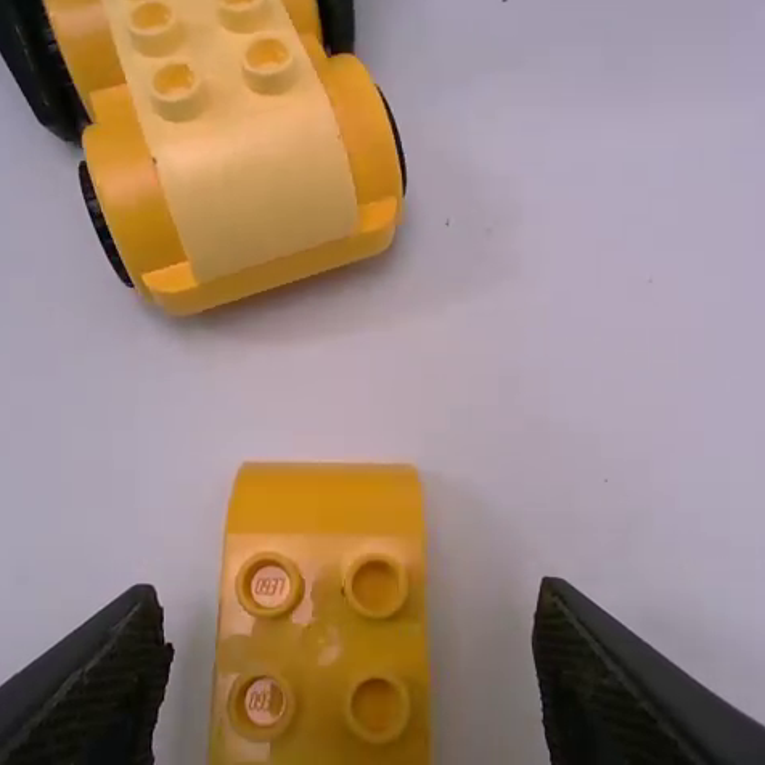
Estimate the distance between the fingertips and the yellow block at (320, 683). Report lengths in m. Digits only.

0.010

